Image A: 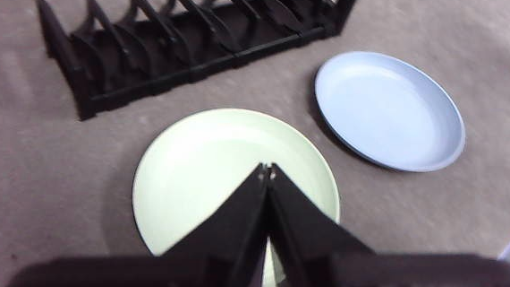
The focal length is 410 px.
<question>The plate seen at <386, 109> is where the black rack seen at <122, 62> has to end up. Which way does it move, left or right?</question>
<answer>Right</answer>
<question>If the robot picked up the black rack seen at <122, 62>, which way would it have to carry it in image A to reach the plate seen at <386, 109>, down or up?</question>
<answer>Down</answer>
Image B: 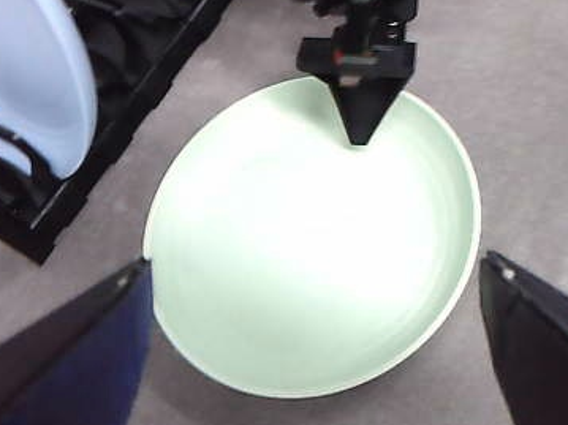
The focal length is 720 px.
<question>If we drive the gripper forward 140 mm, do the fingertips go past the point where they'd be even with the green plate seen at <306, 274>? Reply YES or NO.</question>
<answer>NO</answer>
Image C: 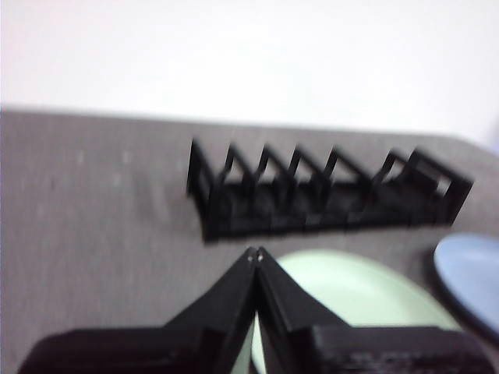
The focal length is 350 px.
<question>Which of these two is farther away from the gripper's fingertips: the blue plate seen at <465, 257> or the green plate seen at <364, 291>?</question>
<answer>The blue plate</answer>
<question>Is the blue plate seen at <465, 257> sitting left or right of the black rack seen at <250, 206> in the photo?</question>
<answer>Right</answer>
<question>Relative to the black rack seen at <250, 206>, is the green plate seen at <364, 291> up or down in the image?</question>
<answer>Down</answer>
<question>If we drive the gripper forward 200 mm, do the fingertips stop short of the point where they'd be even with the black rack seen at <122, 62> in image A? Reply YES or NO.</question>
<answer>YES</answer>
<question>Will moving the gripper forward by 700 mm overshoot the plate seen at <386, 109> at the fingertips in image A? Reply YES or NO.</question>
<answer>YES</answer>
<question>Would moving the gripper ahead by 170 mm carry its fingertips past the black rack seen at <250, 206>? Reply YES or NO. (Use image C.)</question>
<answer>NO</answer>
